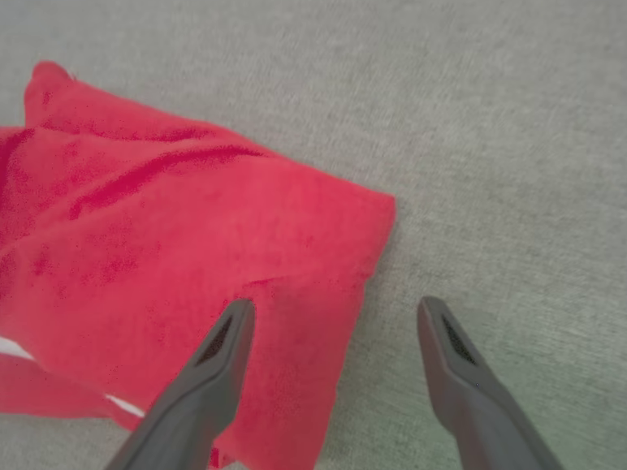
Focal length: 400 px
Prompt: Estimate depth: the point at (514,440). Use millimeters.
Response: 64

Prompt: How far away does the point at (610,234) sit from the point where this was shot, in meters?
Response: 0.150

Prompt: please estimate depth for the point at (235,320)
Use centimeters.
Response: 9.5

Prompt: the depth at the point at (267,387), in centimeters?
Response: 12.0

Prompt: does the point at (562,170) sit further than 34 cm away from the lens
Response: No

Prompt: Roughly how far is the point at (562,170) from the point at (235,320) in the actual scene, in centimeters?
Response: 14.8

